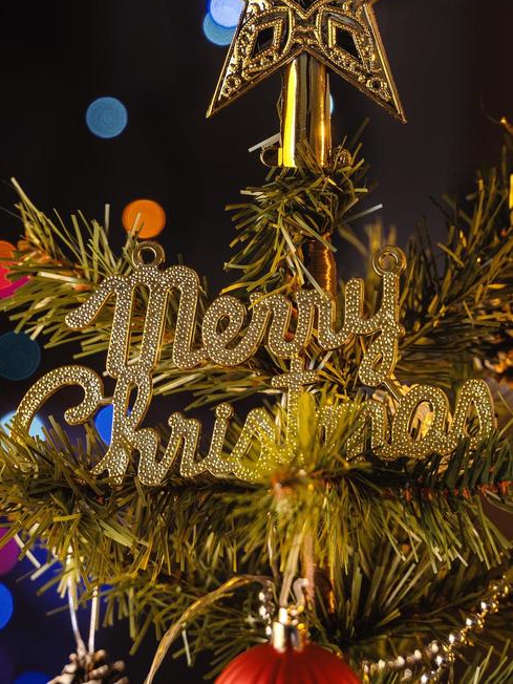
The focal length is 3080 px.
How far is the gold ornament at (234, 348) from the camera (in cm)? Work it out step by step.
Endpoints: (17, 411), (497, 423)
Real size ≈ 20.4 cm
Size in the image = √((497 − 17)² + (423 − 411)²) = 480 px
Depth = focal length × real size / size in the image = 3080 × 20.4 / 480 = 130.9 cm
